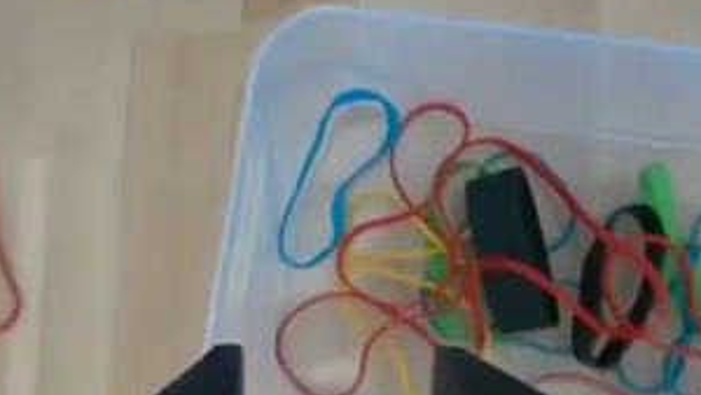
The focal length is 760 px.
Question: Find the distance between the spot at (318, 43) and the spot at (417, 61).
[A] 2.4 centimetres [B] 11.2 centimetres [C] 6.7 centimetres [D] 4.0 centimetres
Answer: D

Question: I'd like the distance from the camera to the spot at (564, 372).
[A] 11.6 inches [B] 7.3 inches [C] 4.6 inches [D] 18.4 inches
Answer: A

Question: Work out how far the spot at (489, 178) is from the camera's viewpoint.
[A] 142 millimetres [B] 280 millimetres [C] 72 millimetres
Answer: B

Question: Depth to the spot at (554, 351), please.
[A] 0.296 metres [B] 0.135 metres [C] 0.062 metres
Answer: A

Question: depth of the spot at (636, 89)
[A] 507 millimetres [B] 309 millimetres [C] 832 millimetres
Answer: B

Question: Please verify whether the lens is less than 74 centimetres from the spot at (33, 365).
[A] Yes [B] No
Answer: A

